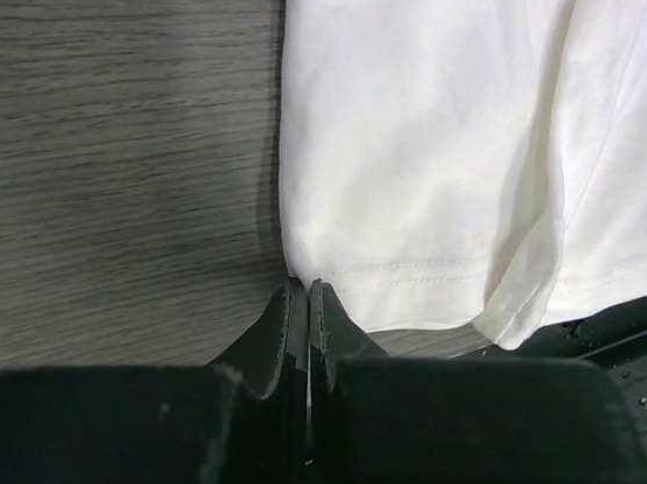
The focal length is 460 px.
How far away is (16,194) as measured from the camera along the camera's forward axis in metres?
0.116

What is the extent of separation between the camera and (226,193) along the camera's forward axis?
0.453 ft

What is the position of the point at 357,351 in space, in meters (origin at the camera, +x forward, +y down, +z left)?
(0.087, 0.021, -0.006)

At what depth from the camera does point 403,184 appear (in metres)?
0.156

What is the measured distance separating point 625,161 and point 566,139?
45mm

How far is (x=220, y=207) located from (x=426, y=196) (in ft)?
0.233

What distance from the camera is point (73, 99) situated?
11.4 cm

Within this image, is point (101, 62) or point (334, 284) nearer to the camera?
point (101, 62)

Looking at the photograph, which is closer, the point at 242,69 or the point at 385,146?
the point at 242,69

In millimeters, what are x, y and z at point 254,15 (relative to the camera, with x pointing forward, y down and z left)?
(125, -62, 19)

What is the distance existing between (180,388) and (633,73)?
209 millimetres

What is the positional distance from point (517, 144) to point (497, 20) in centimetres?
4.4

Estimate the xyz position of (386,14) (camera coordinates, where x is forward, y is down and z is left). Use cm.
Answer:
(13.5, -6.7, -1.9)

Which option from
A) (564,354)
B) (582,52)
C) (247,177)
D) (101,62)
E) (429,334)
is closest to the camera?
(101,62)

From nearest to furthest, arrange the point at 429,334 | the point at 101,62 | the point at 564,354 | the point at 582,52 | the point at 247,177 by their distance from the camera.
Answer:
the point at 101,62
the point at 247,177
the point at 582,52
the point at 429,334
the point at 564,354

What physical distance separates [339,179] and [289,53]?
0.041 m

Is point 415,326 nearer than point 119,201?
No

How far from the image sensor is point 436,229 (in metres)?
0.167

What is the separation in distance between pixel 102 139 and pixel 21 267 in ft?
0.134

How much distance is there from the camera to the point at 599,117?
0.172m

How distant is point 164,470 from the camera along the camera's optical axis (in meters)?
0.030

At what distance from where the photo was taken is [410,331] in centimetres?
18.8

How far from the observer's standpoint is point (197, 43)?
121mm
